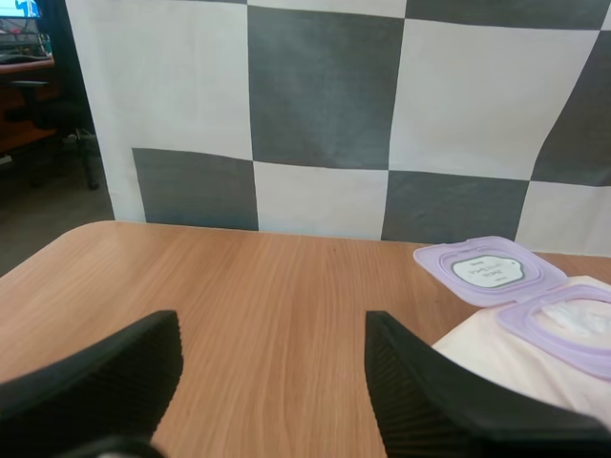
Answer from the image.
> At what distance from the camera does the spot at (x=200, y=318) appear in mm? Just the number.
321
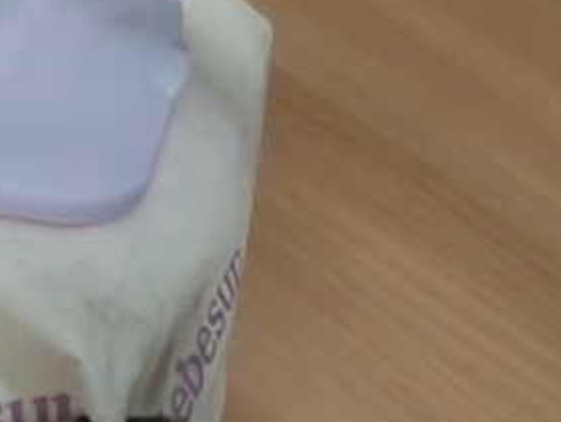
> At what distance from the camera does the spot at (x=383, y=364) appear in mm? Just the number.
256
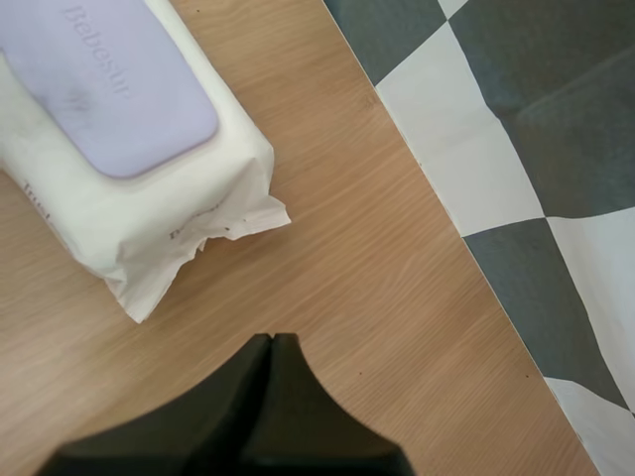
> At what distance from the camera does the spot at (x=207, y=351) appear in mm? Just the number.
256
